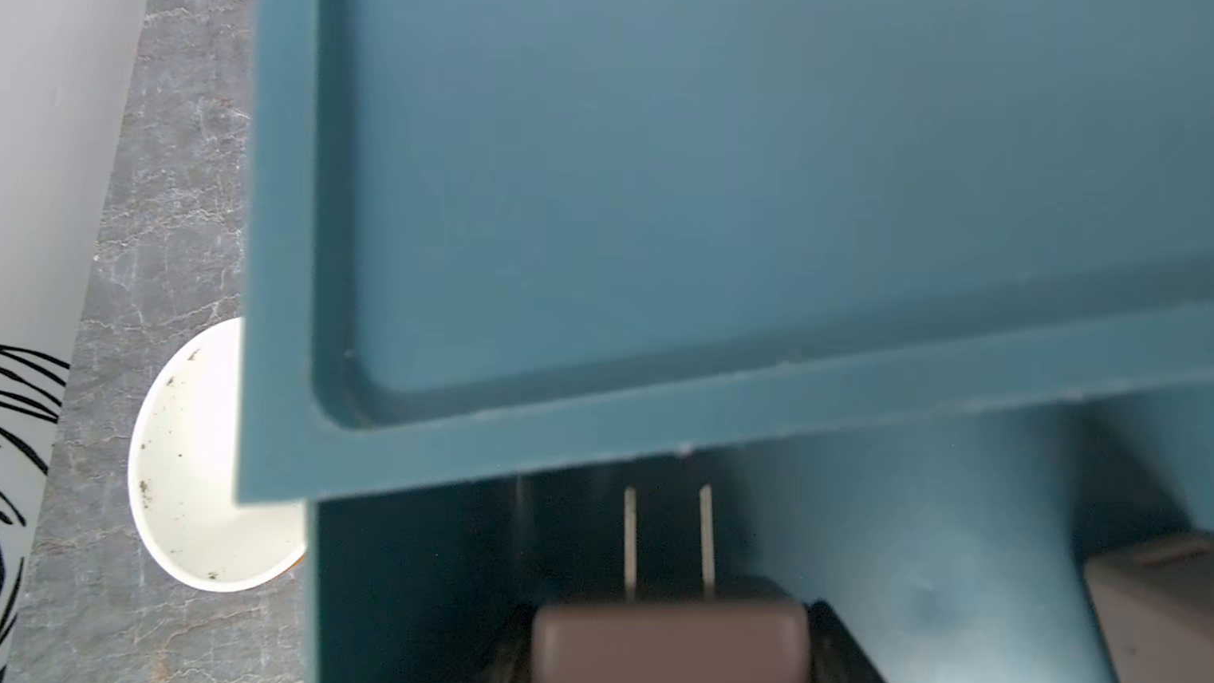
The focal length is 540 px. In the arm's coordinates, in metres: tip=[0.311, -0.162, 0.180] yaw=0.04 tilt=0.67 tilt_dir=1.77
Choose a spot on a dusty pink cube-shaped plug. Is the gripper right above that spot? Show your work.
Dusty pink cube-shaped plug: pixel (668, 665)
Where the gripper would land: (669, 625)
Error right in the image ≈ 0.002 m
Error up in the image ≈ 0.002 m
Image right, in the arm's axes = (cos(yaw), sin(yaw)) = (cos(0.04), sin(0.04)) = (0.999, 0.040)
Image up, in the arm's axes = (-sin(yaw), cos(yaw)) = (-0.040, 0.999)
Move = error right × image right + error up × image up = 0.002 × (0.999, 0.040) + 0.002 × (-0.040, 0.999) = (0.002, 0.002) m
New position = tip + move = (0.311, -0.162) + (0.002, 0.002) = (0.313, -0.160) m
Distance to move = √(0.002² + 0.002²) = 0.003 m
Lined up (within 0.02 m)? 0.003 < 0.02, so yes
